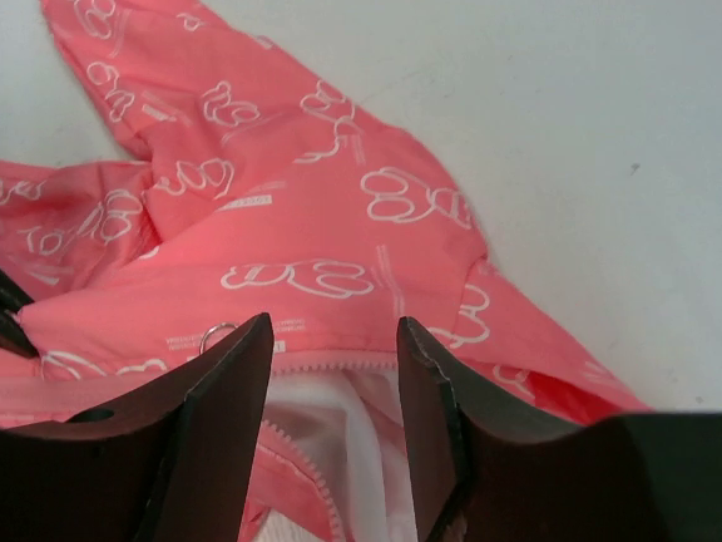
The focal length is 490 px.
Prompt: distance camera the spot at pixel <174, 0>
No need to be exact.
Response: 41 cm

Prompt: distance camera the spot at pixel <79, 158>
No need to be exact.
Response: 39 cm

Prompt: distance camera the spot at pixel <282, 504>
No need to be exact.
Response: 20 cm

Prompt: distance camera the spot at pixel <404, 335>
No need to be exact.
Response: 13 cm

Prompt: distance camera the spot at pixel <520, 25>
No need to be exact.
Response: 39 cm

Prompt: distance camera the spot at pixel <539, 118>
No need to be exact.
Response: 35 cm

